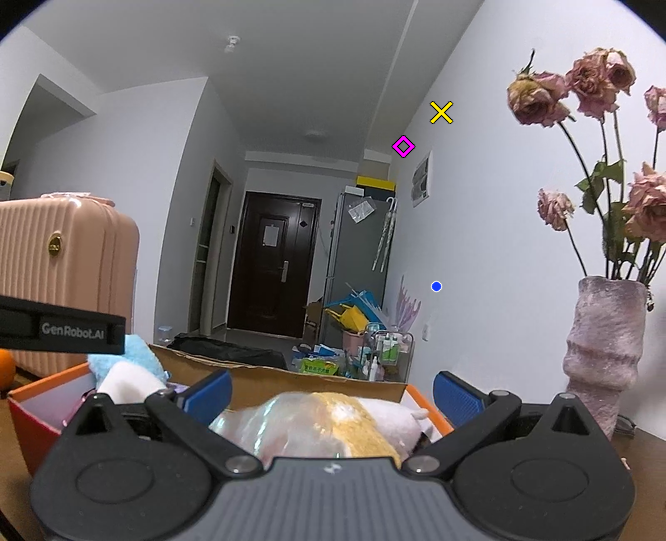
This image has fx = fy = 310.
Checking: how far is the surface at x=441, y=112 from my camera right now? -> 1.71 metres or so.
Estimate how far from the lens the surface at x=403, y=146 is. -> 2.77 metres, roughly.
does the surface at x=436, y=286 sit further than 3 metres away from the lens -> no
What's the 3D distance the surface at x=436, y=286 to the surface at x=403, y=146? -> About 1.85 metres, straight-line.
